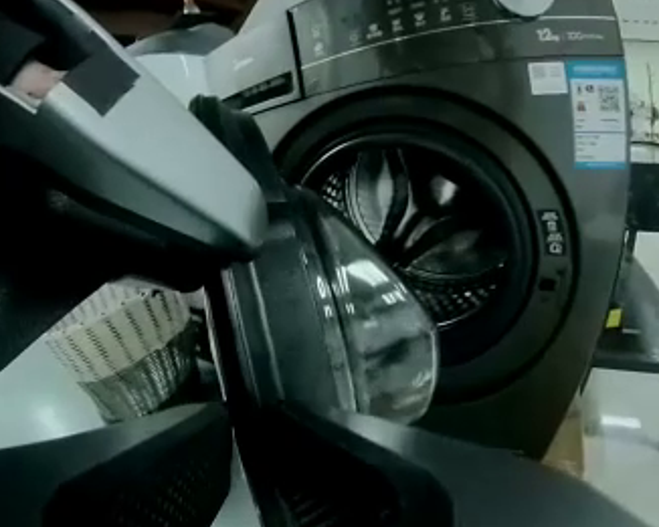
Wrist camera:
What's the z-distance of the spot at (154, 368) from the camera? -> 61.1 cm
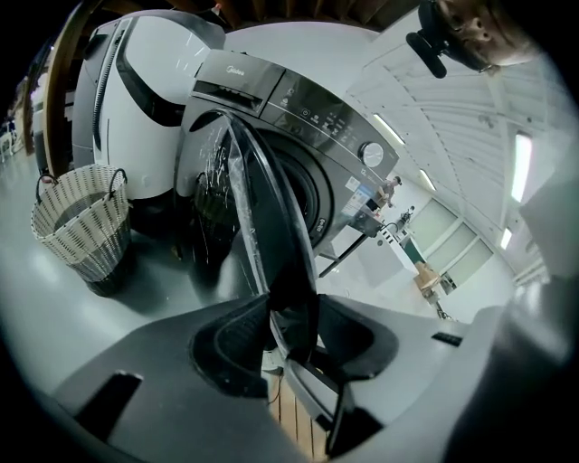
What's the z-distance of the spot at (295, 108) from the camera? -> 24.0 cm
